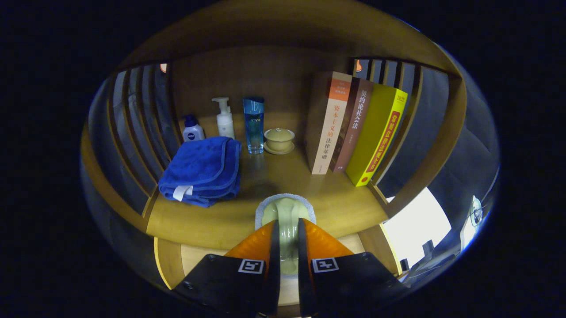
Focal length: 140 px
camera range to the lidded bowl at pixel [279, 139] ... 40.9 centimeters
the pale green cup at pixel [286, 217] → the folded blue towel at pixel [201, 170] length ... 22.9 centimeters
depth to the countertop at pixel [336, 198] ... 32.6 centimeters
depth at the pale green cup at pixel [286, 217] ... 14.3 centimeters
